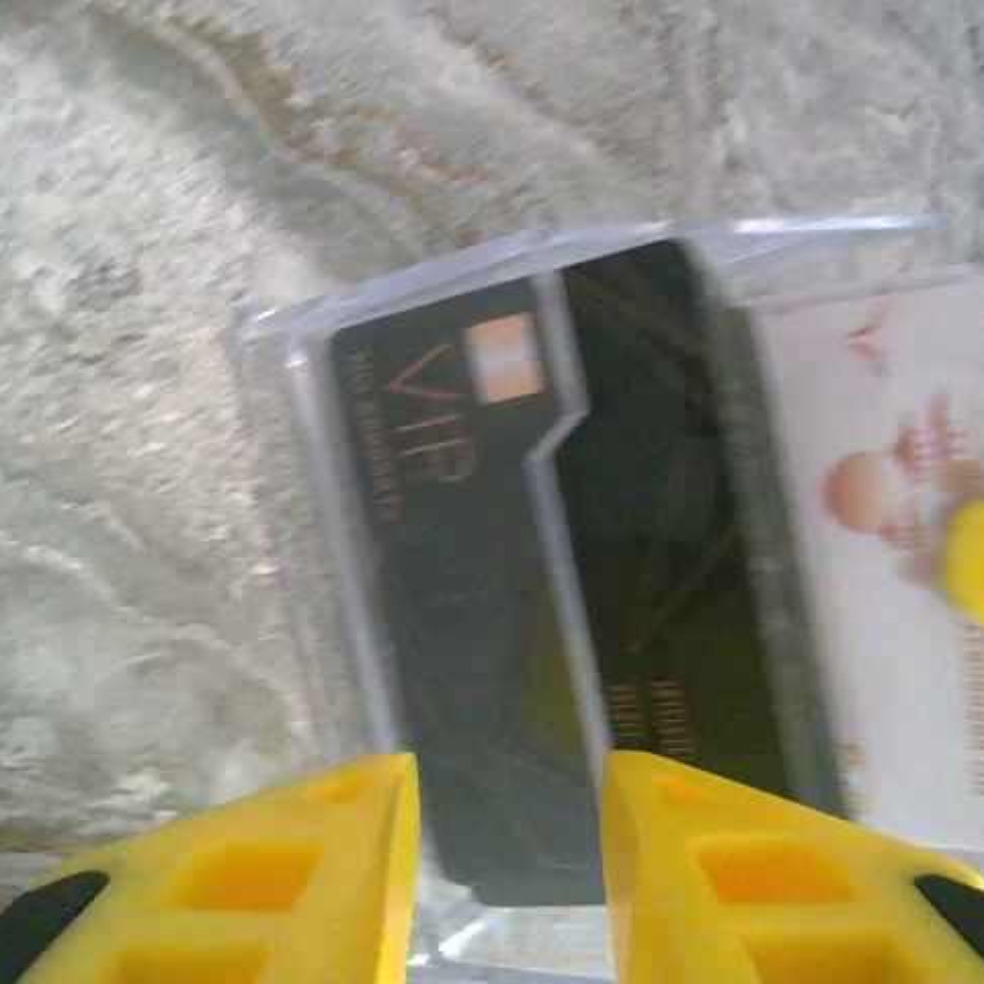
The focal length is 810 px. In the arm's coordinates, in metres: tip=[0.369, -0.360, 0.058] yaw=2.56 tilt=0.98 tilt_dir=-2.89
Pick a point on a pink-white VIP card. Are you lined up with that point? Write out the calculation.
Pink-white VIP card: pixel (923, 400)
Going straight down, the gripper lands at: (322, 766)
Error right in the image: about 0.053 m
Error up in the image: about 0.052 m
Image right, in the arm's axes = (cos(yaw), sin(yaw)) = (cos(2.56), sin(2.56)) = (-0.836, 0.549)
Image up, in the arm's axes = (-sin(yaw), cos(yaw)) = (-0.549, -0.836)
Move = error right * image right + error up * image up = 0.053 * (-0.836, 0.549) + 0.052 * (-0.549, -0.836) = (-0.073, -0.014) m
New position = tip + move = (0.369, -0.360) + (-0.073, -0.014) = (0.296, -0.374) m
Distance to move = sqrt((-0.073)^2 + (-0.014)^2) = 0.074 m
Lined up (within 0.02 m)? 0.074 >= 0.02, so no
